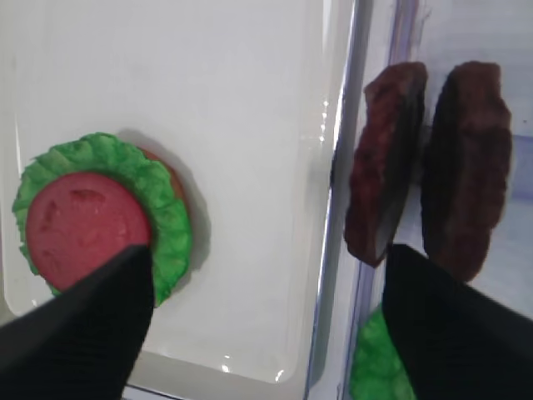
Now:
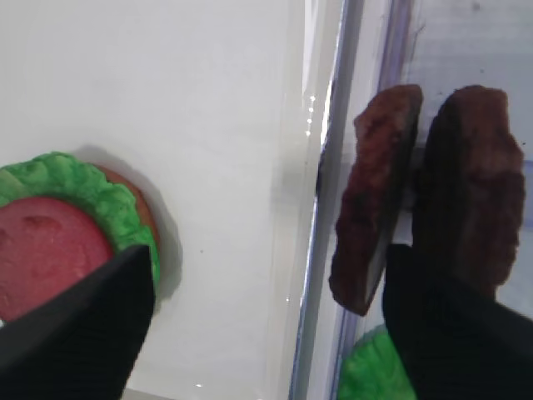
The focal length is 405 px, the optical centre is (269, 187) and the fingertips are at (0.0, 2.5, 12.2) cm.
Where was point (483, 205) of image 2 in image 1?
[475, 154]
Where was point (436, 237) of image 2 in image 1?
[439, 196]
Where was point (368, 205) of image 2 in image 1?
[376, 159]
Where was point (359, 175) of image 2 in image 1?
[368, 134]
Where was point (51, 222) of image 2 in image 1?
[95, 195]
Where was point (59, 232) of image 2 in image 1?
[103, 204]
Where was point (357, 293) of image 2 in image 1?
[368, 240]
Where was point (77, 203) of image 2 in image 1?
[118, 179]
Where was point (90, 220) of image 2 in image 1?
[130, 194]
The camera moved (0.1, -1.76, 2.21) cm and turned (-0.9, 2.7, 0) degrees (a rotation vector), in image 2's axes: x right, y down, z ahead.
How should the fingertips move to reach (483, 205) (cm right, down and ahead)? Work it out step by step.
Same point in image 1: (475, 154)
Lens distortion: small
With the camera's turn undone = (475, 154) rotated by (0.9, -2.7, 0) degrees = (452, 148)
Disparity in y = 148 - 205 = -57 px
Pixels from centre = 148 - 187 = -39 px
Depth = (focal length * move down - pixels from centre * move ahead) / disparity = (405 * (-1.76) - (-39) * 2.21) / (-57) = (-712.8 - (-86.19)) / (-57) = -626.61 / (-57) = 11.0 cm
Right of the camera = (x - centre x) * depth / focal length = (483 - 269) * 11.0 / 405 = 5.8 cm
Down from the camera = (y - centre y) * depth / focal length = (205 - 187) * 11.0 / 405 = 0.5 cm
Offset = (right, down, depth) - fingertips = (5.8, 0.5, 11.0) - (0.0, 2.5, 12.2) = (5.8, -2.0, -1.2) cm
Between the fingers? no
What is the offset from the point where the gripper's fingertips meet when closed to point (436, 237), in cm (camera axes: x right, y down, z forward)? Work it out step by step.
Same point in image 1: (439, 196)
Lens distortion: small
With the camera's turn undone = (439, 196) rotated by (0.9, -2.7, 0) degrees = (417, 190)
Disparity in y = 190 - 237 = -47 px
Pixels from centre = 190 - 187 = 3 px
Depth = (focal length * move down - pixels from centre * move ahead) / disparity = (405 * (-1.76) - 3 * 2.21) / (-47) = (-712.8 - 6.63) / (-47) = -719.43 / (-47) = 15.3 cm
Right of the camera = (x - centre x) * depth / focal length = (436 - 269) * 15.3 / 405 = 6.3 cm
Down from the camera = (y - centre y) * depth / focal length = (237 - 187) * 15.3 / 405 = 1.9 cm
Offset = (right, down, depth) - fingertips = (6.3, 1.9, 15.3) - (0.0, 2.5, 12.2) = (6.3, -0.6, 3.1) cm
Between the fingers? no
